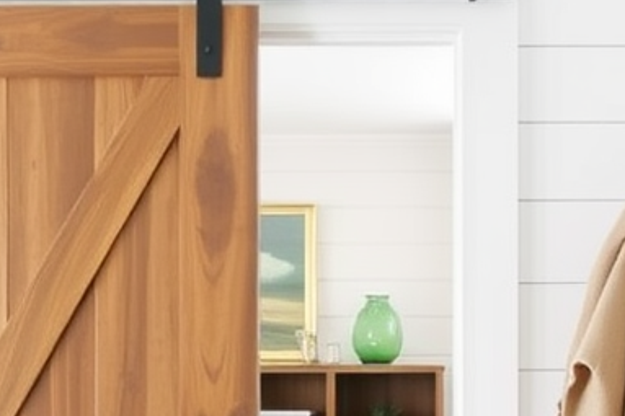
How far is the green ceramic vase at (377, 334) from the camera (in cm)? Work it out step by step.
Edge pixels: (377, 295), (377, 365)
Physical size ≈ 32.7 cm
Size in the image = 365 - 295 = 70 px
Focal length ≈ 1810 px
Depth = focal length × physical size / size in the image = 1810 × 32.7 / 70 = 845.5 cm
